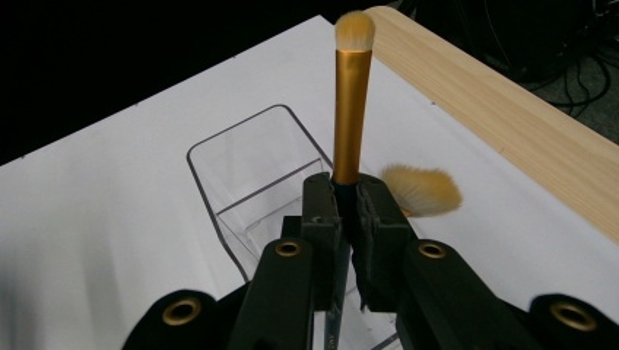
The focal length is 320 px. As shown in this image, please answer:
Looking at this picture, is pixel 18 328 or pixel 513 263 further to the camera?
pixel 18 328

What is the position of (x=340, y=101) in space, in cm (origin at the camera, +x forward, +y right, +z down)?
(8.0, 0.8, -1.9)

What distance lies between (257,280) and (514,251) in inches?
8.54

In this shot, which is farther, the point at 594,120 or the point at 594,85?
the point at 594,85

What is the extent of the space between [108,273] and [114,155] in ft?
0.417

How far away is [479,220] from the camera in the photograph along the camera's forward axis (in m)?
0.229

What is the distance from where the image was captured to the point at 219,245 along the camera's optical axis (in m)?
0.248

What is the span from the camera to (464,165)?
0.840 ft

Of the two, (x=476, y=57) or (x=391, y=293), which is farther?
(x=476, y=57)

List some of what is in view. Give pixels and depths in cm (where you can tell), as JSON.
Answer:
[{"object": "clear acrylic organizer", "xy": [241, 156]}, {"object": "makeup brush", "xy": [348, 102], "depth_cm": 7.9}, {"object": "wooden strip", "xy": [504, 110], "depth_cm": 30.7}]

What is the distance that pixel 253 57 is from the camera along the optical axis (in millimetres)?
375

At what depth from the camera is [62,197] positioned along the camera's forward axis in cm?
29.9

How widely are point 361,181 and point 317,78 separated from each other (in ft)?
0.869

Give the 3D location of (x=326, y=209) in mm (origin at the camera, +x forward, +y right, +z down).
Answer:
(83, 5, 9)

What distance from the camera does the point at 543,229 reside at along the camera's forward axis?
0.720 ft

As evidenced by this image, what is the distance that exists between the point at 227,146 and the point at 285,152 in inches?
1.58

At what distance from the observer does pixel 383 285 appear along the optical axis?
0.252 feet

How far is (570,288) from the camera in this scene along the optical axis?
19.8 centimetres
